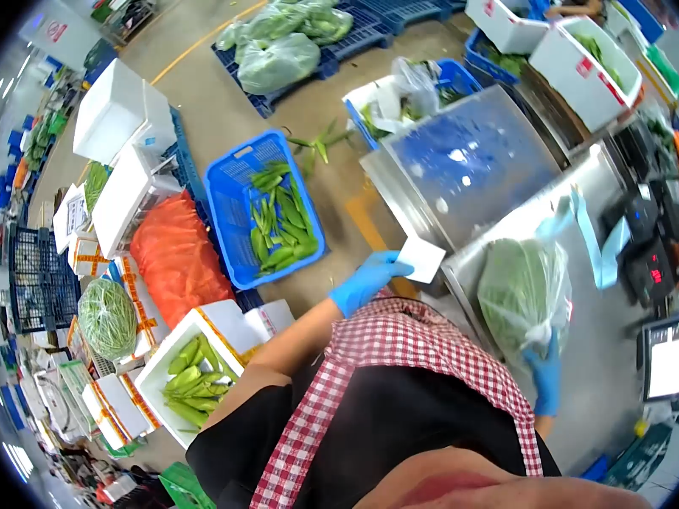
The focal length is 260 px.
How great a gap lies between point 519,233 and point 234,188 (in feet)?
4.634

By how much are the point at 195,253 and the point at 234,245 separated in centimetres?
20.9

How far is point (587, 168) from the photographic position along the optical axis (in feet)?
1.795

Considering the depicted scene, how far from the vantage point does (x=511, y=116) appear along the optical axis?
726 mm

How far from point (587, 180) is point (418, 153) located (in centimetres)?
61.3

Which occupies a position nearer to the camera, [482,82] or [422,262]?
[422,262]

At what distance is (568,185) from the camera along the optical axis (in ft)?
1.740

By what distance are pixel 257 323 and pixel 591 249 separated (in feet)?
3.770

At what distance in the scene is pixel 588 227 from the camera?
0.493 metres

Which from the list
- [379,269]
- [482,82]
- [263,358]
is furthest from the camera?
[482,82]

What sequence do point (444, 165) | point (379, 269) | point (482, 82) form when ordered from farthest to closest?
1. point (482, 82)
2. point (444, 165)
3. point (379, 269)

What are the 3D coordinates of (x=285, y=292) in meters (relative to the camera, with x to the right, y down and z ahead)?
(-0.320, 0.221, 1.511)

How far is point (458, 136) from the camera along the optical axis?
30.42 inches

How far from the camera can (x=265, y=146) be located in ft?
3.953

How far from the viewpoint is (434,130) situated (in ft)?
2.589

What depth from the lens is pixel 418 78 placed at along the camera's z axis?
1.015 metres

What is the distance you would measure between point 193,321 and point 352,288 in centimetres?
58.2

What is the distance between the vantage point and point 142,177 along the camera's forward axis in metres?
1.065

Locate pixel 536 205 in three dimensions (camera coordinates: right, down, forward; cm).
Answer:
(52.6, -13.2, 54.6)

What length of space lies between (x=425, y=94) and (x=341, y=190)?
720 mm

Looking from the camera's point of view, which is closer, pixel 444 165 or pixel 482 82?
pixel 444 165

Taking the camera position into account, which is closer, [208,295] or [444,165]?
[444,165]

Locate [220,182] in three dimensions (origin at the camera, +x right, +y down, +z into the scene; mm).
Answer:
(-651, -387, 1278)
